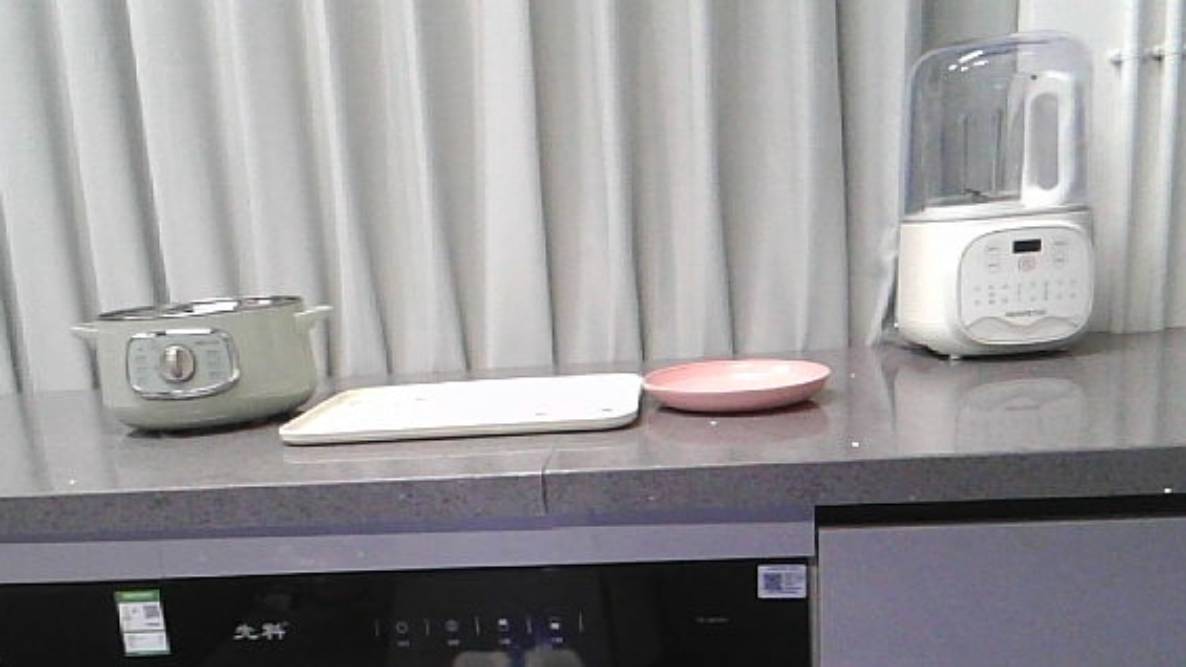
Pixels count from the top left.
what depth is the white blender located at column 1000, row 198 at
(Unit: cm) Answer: 126.5 centimeters
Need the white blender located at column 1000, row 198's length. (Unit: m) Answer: 0.365 meters
